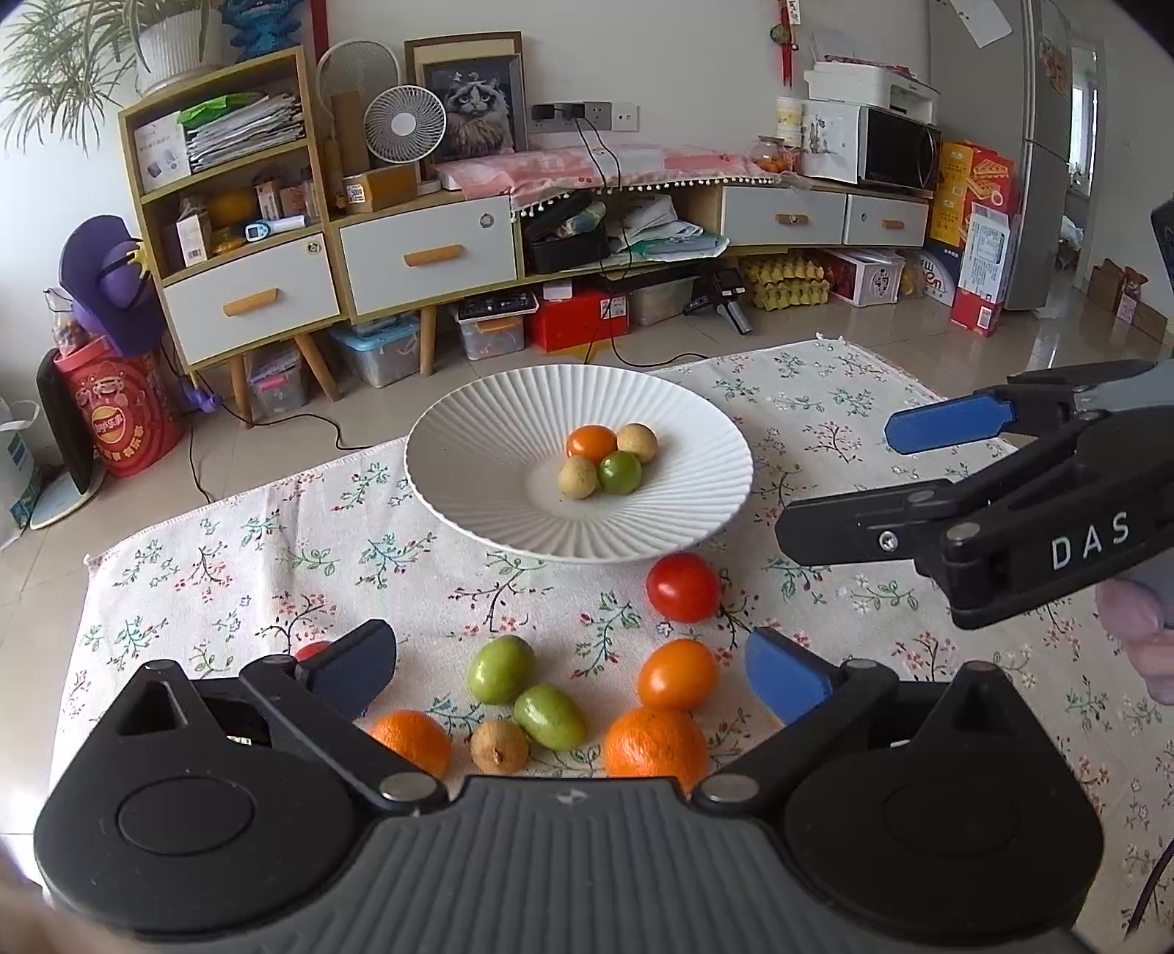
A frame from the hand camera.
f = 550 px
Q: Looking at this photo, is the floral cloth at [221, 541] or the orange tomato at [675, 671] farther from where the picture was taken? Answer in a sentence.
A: Comparing how far the floral cloth at [221, 541] and the orange tomato at [675, 671] are from the camera, the farther is the floral cloth.
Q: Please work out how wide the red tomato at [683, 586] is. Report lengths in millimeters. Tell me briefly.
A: Measured across, the red tomato at [683, 586] comes to 36 millimeters.
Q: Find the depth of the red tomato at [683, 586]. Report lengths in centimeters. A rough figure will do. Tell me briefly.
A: The depth of the red tomato at [683, 586] is 26 centimeters.
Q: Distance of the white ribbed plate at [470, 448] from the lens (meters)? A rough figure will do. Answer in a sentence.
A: The z-distance from the camera to the white ribbed plate at [470, 448] is 0.35 meters.
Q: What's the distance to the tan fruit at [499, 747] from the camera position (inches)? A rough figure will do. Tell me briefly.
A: The depth of the tan fruit at [499, 747] is 8 inches.
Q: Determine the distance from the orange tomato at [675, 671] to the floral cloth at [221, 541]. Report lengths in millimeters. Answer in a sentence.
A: The real-world distance between the orange tomato at [675, 671] and the floral cloth at [221, 541] is approximately 321 millimeters.
